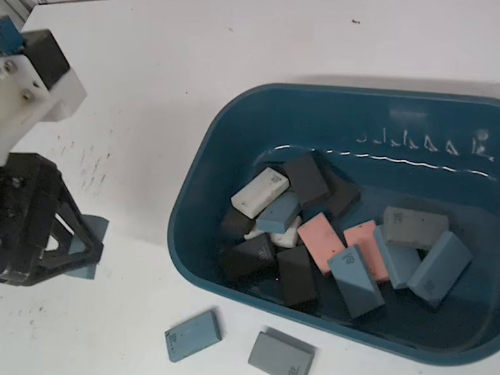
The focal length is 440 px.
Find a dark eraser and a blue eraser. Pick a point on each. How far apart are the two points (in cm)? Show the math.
Dark eraser: at (249, 256), depth ≈ 35.3 cm
Blue eraser: at (448, 259), depth ≈ 29.5 cm
Difference across the image ≈ 13.5 cm
Depth difference = 35.3 - 29.5 = 5.8 cm
Total distance = √(difference across the image² + depth difference²) = √(13.5² + 5.8²) = 14.7 cm
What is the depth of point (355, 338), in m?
0.251
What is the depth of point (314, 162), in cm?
35.9
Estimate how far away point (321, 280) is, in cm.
33.9
